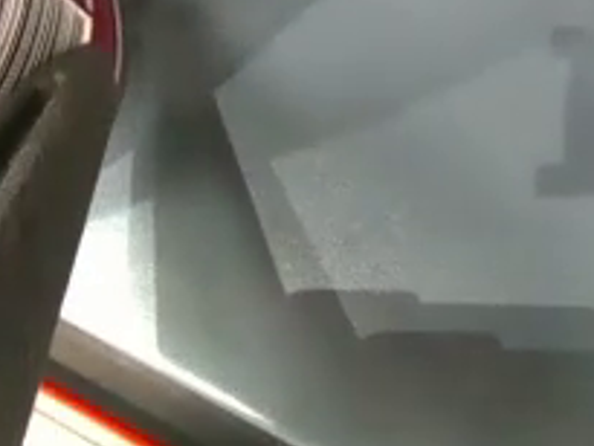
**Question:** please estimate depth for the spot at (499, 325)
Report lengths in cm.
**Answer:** Measured from the camera, the spot at (499, 325) is 13.2 centimetres away.

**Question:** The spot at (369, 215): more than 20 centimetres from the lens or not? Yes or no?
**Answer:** No.

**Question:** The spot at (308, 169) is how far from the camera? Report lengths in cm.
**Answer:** The z-distance from the camera to the spot at (308, 169) is 14.0 centimetres.

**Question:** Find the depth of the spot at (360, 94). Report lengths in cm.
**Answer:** The camera sees the spot at (360, 94) at a depth of 14.1 centimetres.

